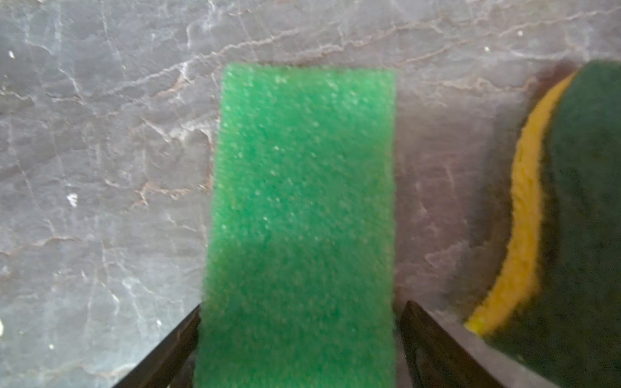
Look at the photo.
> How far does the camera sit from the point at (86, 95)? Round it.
0.11 meters
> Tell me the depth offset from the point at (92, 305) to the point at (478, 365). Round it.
-0.03 meters
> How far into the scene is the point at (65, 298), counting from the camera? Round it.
0.10 meters
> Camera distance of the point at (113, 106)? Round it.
0.11 meters
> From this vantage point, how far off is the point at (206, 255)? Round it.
0.10 meters
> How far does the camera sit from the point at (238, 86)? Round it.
0.11 meters
